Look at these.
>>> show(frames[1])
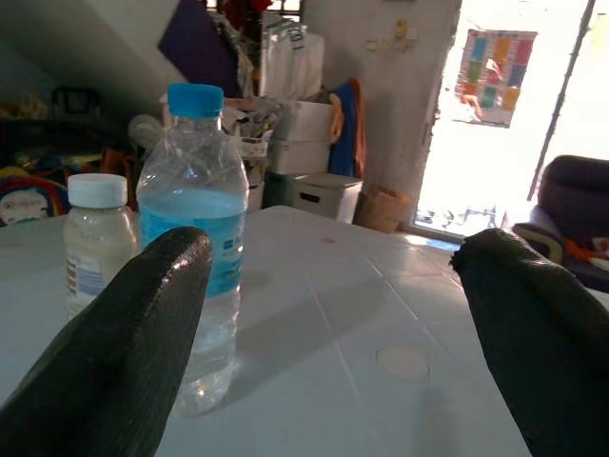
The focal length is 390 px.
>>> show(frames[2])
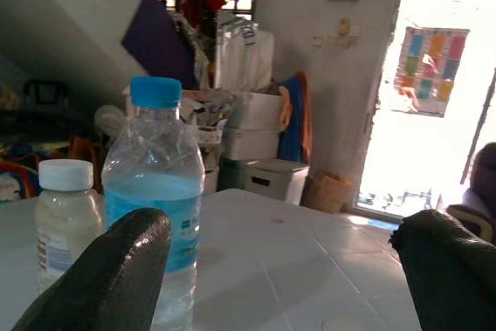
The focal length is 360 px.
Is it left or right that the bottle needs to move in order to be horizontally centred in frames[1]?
right
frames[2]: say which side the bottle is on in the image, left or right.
left
